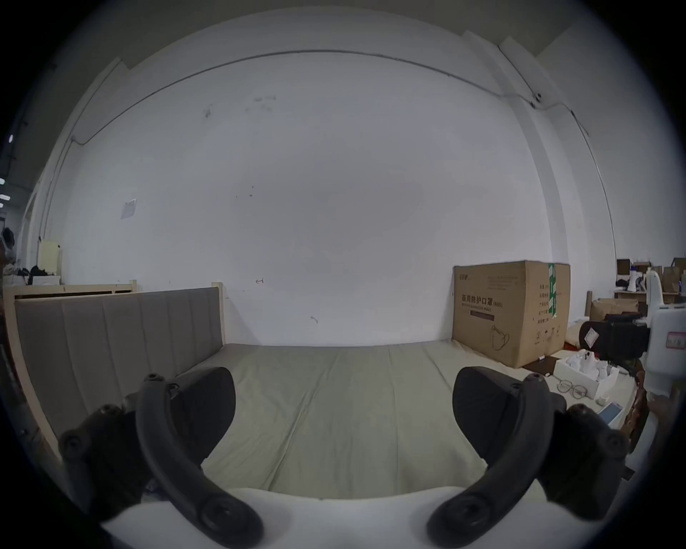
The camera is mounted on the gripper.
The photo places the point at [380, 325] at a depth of 1211 mm.
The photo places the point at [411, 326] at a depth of 1228 mm.
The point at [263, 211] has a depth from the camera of 1165 mm.
